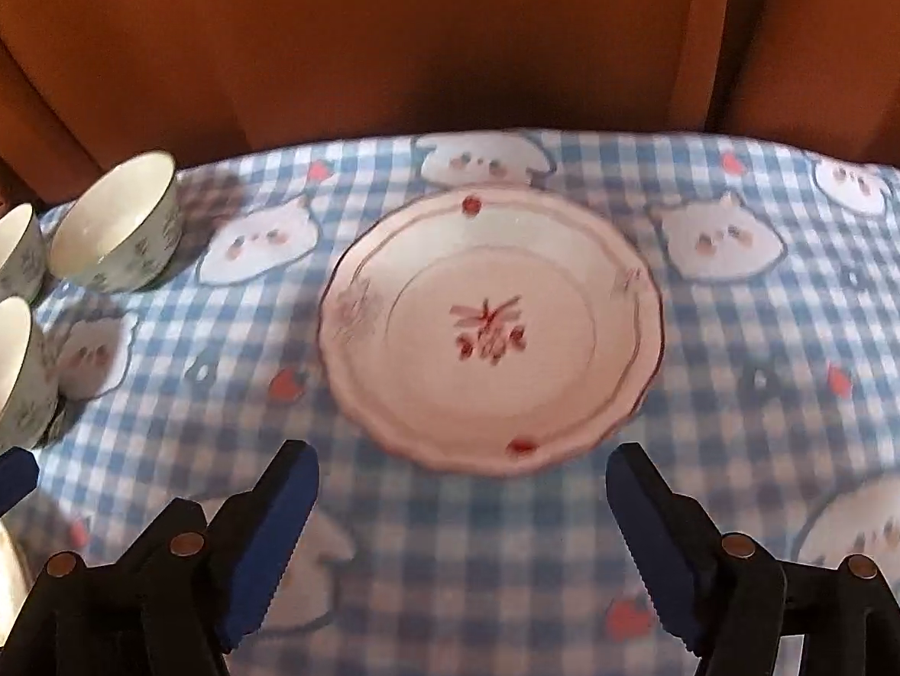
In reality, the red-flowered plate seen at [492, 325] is 173 millimetres wide.
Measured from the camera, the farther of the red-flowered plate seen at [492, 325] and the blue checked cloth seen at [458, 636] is the red-flowered plate.
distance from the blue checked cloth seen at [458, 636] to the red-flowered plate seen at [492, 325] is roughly 162 millimetres
